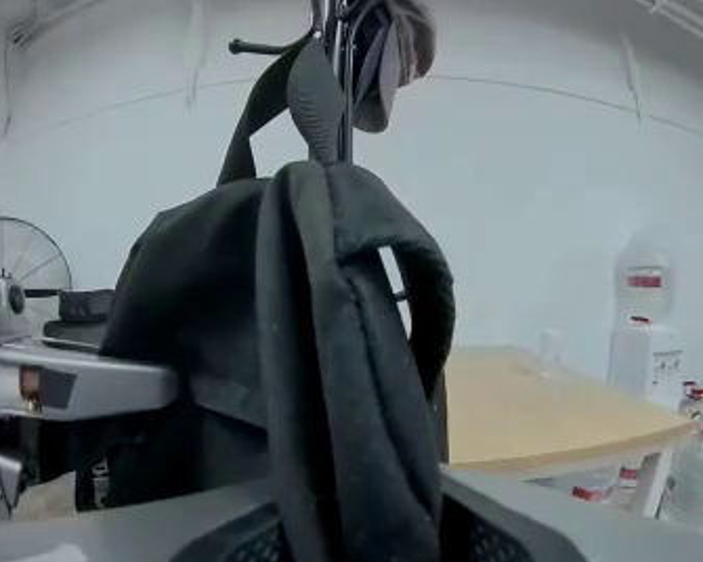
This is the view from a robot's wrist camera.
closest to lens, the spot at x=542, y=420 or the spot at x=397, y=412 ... The spot at x=397, y=412.
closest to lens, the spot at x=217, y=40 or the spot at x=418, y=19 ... The spot at x=418, y=19.
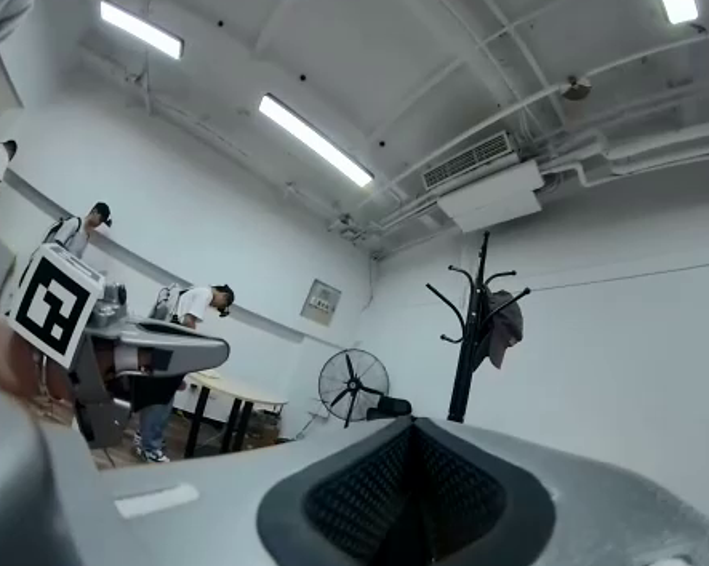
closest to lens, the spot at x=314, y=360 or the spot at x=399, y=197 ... The spot at x=399, y=197.
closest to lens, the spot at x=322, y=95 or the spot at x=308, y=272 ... The spot at x=322, y=95.
